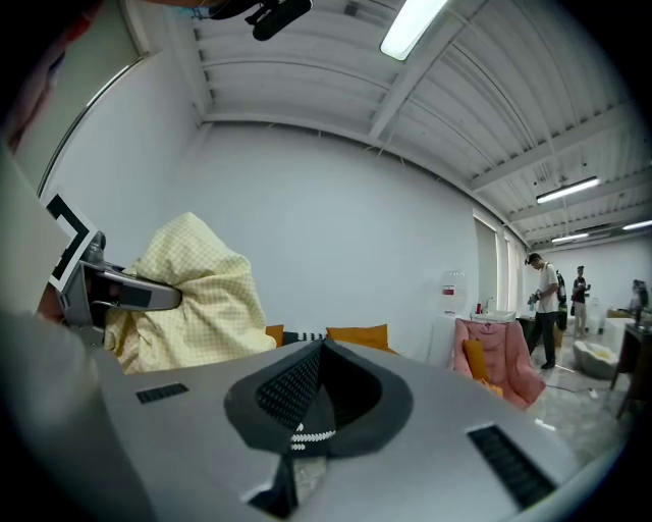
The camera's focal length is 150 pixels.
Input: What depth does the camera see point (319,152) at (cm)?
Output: 136.9cm
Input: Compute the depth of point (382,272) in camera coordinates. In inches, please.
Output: 54.2in
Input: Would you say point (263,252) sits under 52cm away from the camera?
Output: No
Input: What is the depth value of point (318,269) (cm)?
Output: 124.8cm
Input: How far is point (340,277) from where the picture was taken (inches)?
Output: 50.5in
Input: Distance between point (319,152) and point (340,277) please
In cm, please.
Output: 126.1cm
